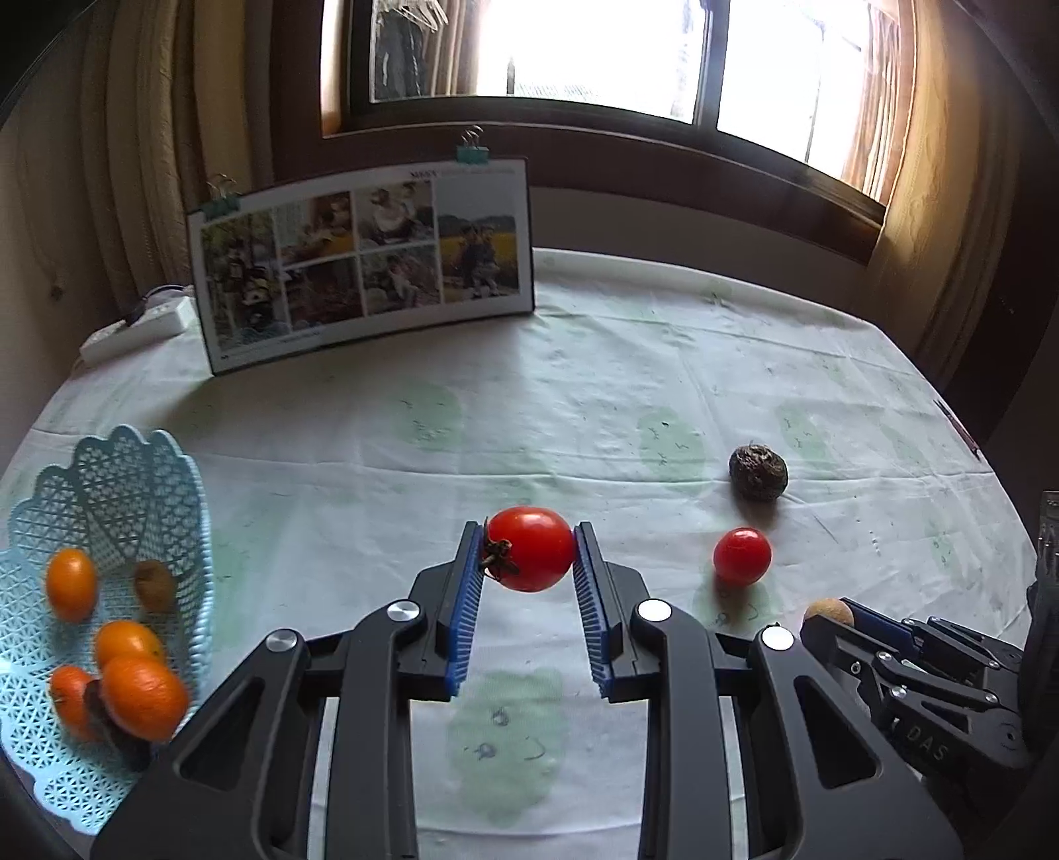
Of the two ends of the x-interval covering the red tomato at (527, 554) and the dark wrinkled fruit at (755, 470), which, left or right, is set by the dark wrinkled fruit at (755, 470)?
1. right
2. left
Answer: 1
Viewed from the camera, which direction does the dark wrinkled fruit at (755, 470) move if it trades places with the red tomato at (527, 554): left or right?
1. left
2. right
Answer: 1
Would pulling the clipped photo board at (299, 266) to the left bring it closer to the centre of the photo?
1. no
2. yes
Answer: 1
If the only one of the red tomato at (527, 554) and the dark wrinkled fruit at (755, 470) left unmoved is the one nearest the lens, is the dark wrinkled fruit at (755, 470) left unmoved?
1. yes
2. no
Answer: 2
